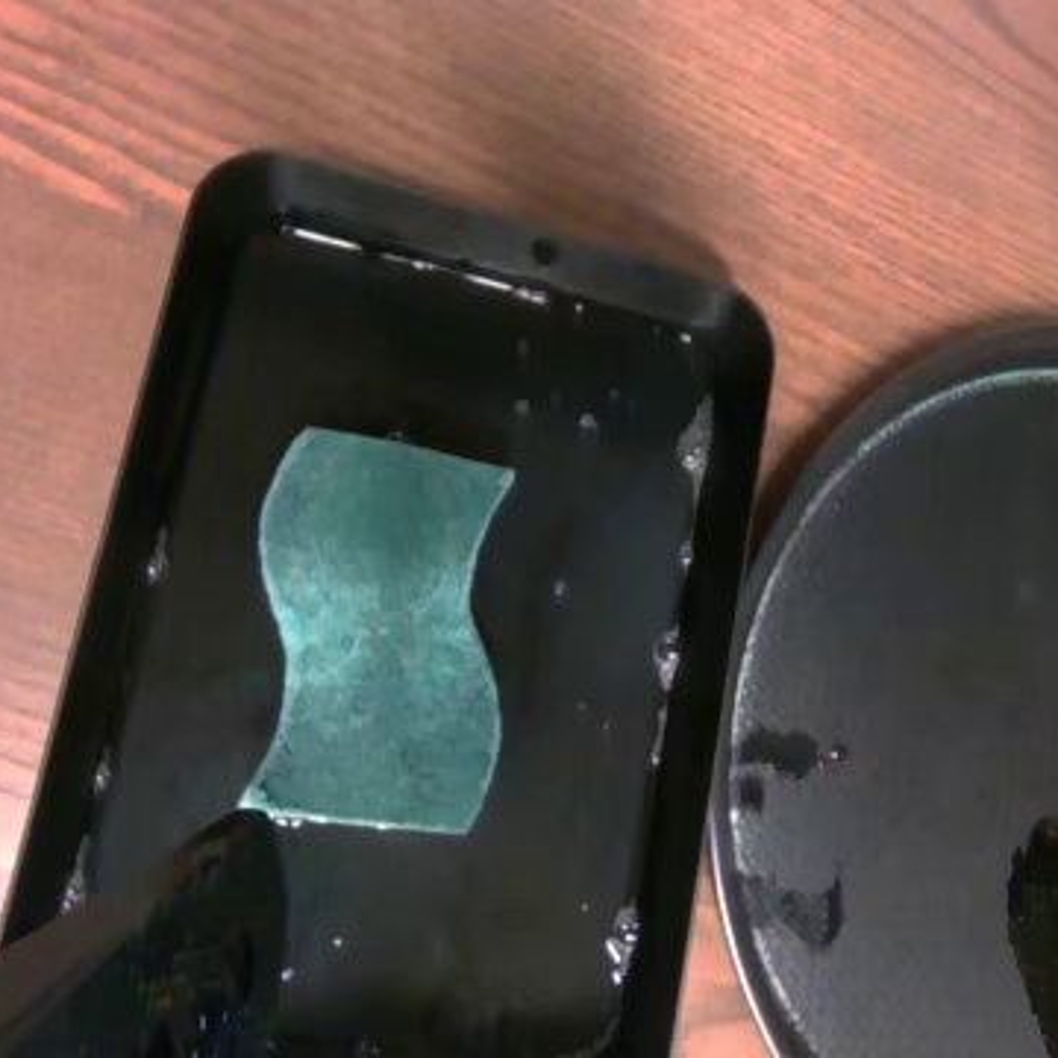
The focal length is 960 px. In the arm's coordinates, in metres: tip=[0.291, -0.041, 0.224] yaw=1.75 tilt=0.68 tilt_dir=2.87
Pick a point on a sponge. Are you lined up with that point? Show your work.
Sponge: at (380, 504)
Where the gripper would land if lowered vertically: (415, 737)
Offset right in the image ≈ -0.014 m
Offset up in the image ≈ 0.070 m
Image right, in the arm's axes = (cos(yaw), sin(yaw)) = (cos(1.75), sin(1.75)) = (-0.178, 0.984)
Image up, in the arm's axes = (-sin(yaw), cos(yaw)) = (-0.984, -0.178)
Move = offset right * image right + offset up * image up = -0.014 * (-0.178, 0.984) + 0.070 * (-0.984, -0.178) = (-0.066, -0.026) m
Goal = tip + move = (0.291, -0.041) + (-0.066, -0.026) = (0.225, -0.067) m
Length of the move = sqrt((-0.066)^2 + (-0.026)^2) = 0.071 m
Lined up (within 0.02 m)? 0.071 >= 0.02, so no
